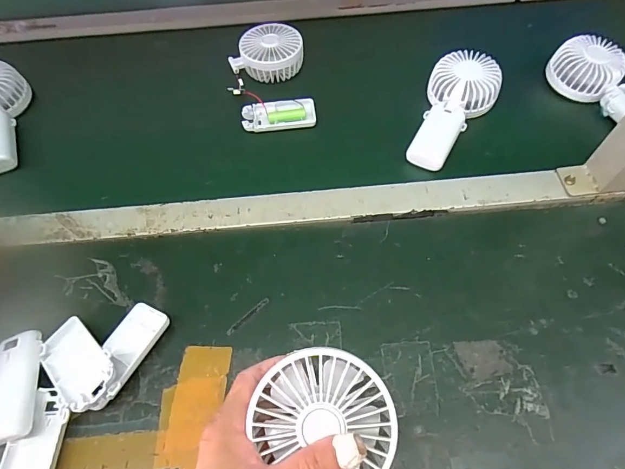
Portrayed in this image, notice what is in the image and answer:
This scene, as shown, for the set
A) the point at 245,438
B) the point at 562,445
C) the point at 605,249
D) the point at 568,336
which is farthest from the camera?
the point at 605,249

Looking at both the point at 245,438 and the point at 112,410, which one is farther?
the point at 112,410

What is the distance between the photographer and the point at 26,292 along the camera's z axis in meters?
0.406

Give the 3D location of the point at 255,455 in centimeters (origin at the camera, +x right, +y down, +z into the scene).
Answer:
(-3.2, 12.5, 22.5)

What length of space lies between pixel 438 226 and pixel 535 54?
1.087ft

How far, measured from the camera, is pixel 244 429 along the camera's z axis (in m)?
0.233

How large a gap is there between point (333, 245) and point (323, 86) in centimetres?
24.8

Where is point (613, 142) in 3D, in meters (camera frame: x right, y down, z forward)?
(0.312, -0.095, 0.411)

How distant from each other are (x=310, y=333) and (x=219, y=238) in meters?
0.146

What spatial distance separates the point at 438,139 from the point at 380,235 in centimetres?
14.4

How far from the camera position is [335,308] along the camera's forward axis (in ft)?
1.293

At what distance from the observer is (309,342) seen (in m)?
0.376

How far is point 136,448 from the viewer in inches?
13.06

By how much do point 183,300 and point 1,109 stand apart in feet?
1.255

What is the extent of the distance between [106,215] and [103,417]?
0.216 meters

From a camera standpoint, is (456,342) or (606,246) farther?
(606,246)

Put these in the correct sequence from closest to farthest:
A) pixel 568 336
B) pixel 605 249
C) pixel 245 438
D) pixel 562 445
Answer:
pixel 245 438
pixel 562 445
pixel 568 336
pixel 605 249

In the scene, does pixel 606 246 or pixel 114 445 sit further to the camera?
pixel 606 246

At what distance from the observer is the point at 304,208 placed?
444mm

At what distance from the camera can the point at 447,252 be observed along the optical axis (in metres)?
0.422

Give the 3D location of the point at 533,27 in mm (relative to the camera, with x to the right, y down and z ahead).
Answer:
(335, -314, 603)

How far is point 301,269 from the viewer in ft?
1.368

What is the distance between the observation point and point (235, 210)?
0.449 metres
